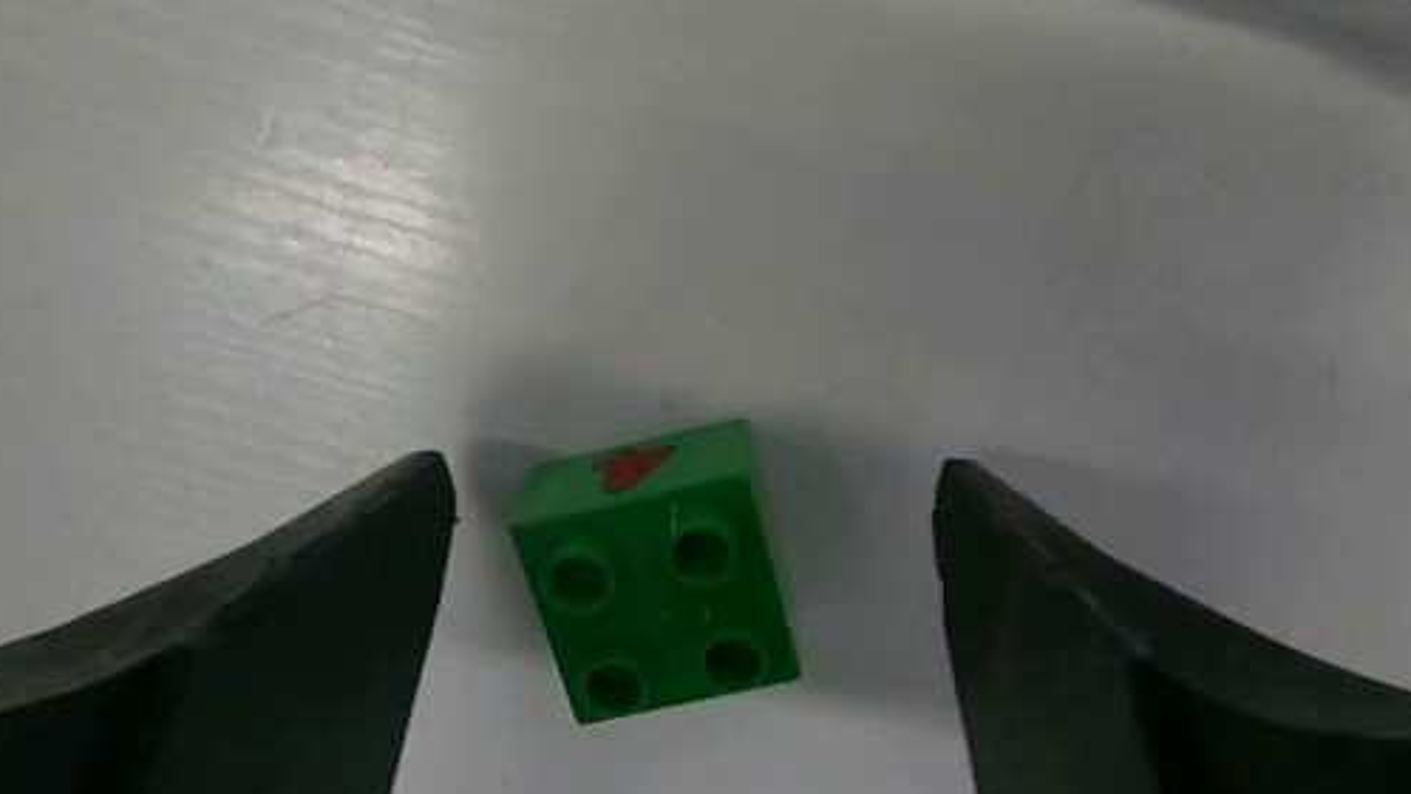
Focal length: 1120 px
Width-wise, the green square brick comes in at 0.030 meters.
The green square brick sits 0.141 meters from the camera.
